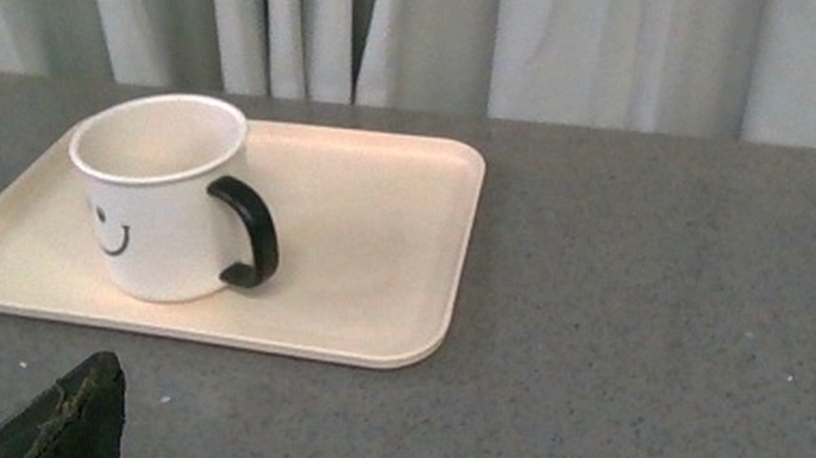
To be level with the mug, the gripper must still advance 29.7 cm.
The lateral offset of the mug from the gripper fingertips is 12.7 cm left.
